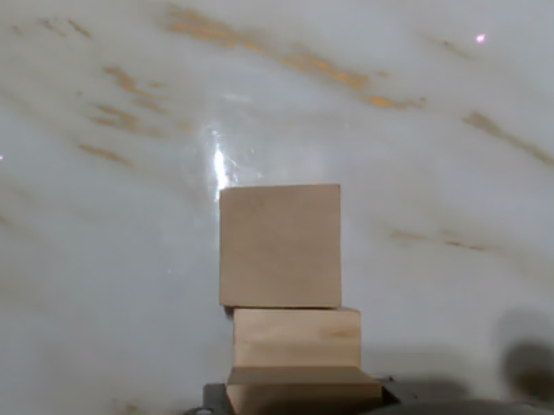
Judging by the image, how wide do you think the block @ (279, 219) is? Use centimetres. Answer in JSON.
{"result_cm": 4.6}
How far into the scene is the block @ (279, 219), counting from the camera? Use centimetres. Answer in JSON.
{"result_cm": 24.7}
